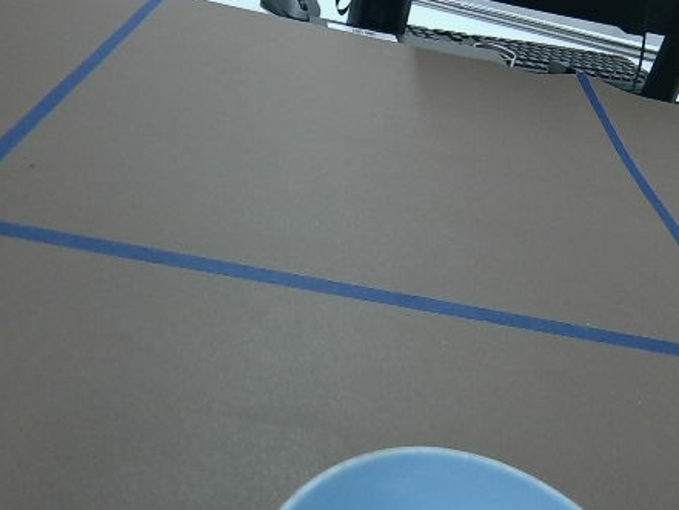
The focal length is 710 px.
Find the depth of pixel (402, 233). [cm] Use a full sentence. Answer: The estimated depth of pixel (402, 233) from the camera is 38.3 cm.
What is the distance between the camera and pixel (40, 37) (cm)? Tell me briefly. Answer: Along the camera's viewing axis, pixel (40, 37) is 49.9 cm out.
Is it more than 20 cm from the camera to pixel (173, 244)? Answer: Yes
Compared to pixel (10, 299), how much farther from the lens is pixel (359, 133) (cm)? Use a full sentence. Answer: The depth gap between pixel (10, 299) and the farther pixel (359, 133) is 18.7 cm.
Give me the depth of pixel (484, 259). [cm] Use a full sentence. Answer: The distance from the camera to pixel (484, 259) comes out to 37.7 cm.
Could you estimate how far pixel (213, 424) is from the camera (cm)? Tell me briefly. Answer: Pixel (213, 424) appears at a camera distance of 25.4 cm.
